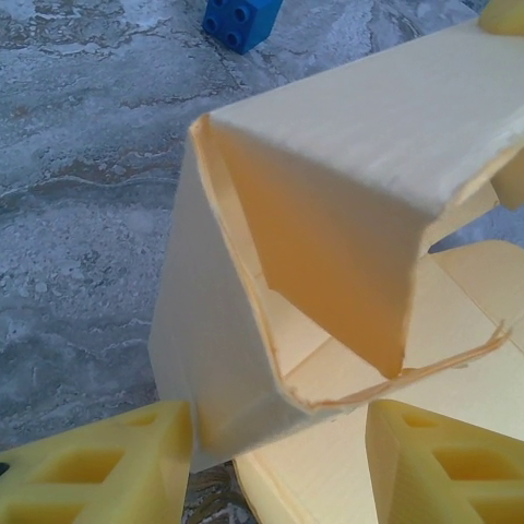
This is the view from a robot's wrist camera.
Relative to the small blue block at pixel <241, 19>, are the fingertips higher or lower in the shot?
Lower
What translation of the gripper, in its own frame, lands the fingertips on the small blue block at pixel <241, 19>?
Left: 0.9in, up: 3.7in and forward: 8.7in
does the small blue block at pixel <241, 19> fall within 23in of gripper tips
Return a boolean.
True
